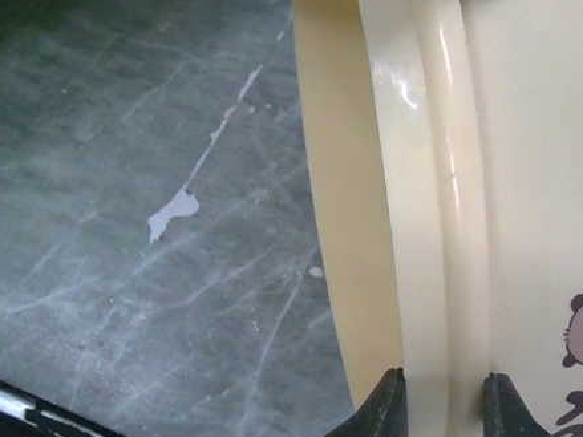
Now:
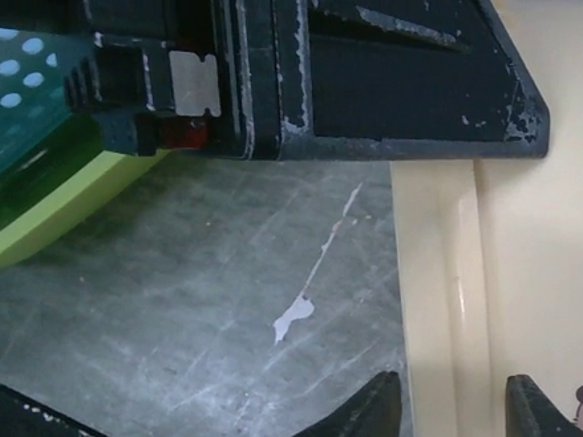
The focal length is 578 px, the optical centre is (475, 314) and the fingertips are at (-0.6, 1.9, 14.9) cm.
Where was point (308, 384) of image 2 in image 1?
[189, 292]
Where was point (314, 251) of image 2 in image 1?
[201, 139]
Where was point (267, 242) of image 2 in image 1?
[142, 122]
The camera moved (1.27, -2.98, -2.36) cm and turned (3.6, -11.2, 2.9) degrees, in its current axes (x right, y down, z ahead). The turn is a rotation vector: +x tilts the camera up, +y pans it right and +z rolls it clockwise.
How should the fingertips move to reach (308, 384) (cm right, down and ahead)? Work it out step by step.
Same point in image 1: (189, 292)
Lens distortion: small
Corrected for the turn = (189, 292) rotated by (-3.6, 11.2, -2.9) degrees = (319, 339)
Disparity in y = 339 - 384 = -45 px
Pixels from centre = 339 - 314 = 25 px
Depth = (focal length × move down - pixels from centre × move ahead) / disparity = (578 × (-2.98) - 25 × (-2.36)) / (-45) = (-1722.44 - (-59)) / (-45) = -1663.44 / (-45) = 37.0 cm
Right of the camera = (x - centre x) × depth / focal length = (308 - 475) × 37.0 / 578 = -10.7 cm
Down from the camera = (y - centre y) × depth / focal length = (384 - 314) × 37.0 / 578 = 4.5 cm
Offset = (right, down, depth) - fingertips = (-10.7, 4.5, 37.0) - (-0.6, 1.9, 14.9) = (-10.1, 2.6, 22.1) cm
Between the fingers? no
